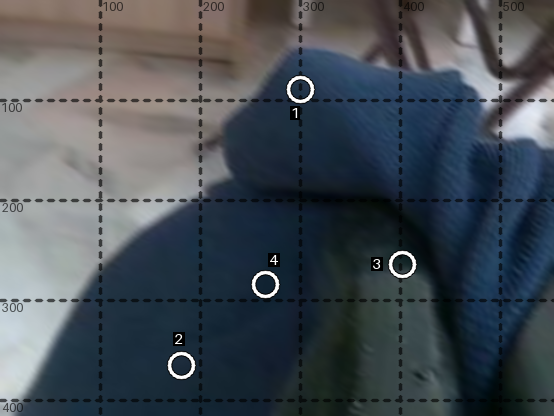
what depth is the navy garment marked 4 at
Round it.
11 centimeters
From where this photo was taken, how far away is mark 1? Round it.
11 centimeters
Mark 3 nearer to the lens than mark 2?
Yes
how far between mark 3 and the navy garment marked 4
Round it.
4 centimeters
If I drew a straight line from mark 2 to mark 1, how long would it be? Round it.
4 centimeters
